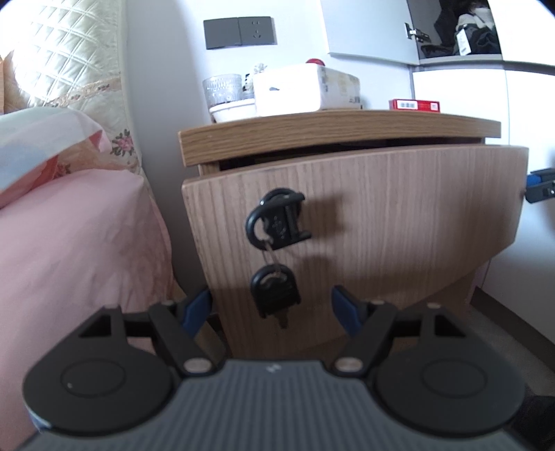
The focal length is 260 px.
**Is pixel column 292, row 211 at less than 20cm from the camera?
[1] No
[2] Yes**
[2]

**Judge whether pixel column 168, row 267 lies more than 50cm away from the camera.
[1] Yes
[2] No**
[2]

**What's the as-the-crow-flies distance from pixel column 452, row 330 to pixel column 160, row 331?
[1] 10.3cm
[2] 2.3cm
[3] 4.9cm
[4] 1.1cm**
[1]

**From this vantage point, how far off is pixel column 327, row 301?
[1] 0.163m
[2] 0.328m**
[1]

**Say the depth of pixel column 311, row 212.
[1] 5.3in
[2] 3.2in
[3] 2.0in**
[1]

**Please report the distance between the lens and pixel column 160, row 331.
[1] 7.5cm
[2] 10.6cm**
[1]

